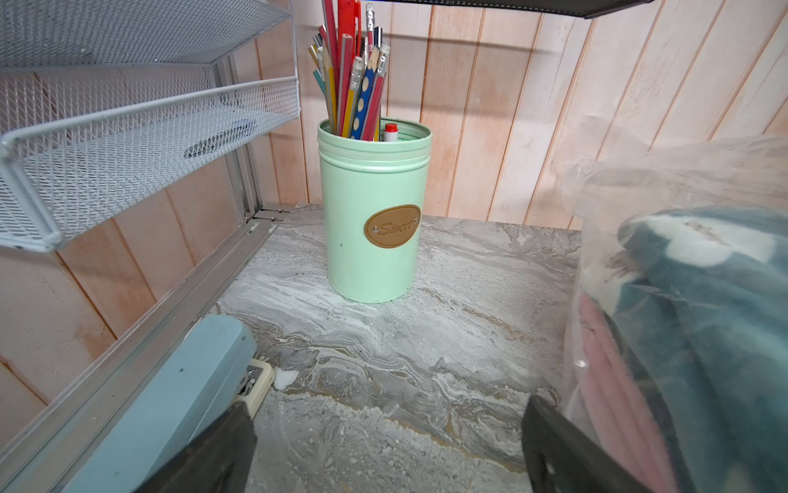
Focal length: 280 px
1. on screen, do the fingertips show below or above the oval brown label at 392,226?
Below
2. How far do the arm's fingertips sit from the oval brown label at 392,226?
Roughly 0.173 m
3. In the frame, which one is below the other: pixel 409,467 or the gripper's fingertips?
Pixel 409,467
